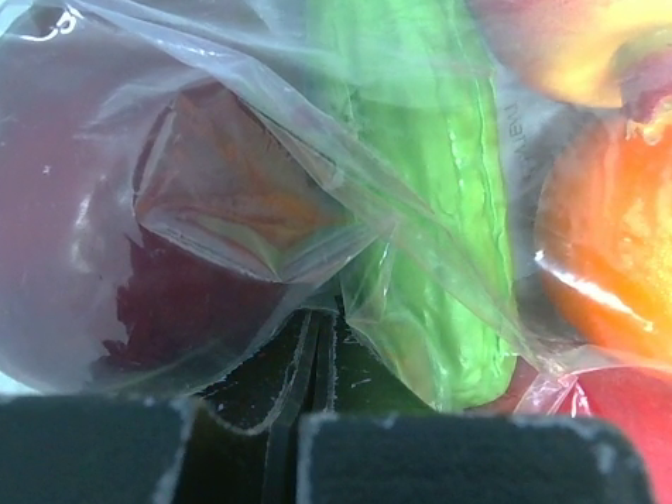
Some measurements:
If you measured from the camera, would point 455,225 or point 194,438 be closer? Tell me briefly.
Point 194,438 is in front.
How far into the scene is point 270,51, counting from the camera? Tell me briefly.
That's 141mm.
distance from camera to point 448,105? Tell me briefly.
Somewhere near 132mm.
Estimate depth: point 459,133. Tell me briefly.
I'd estimate 131mm.
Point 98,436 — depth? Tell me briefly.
33mm, roughly.
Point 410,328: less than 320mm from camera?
Yep
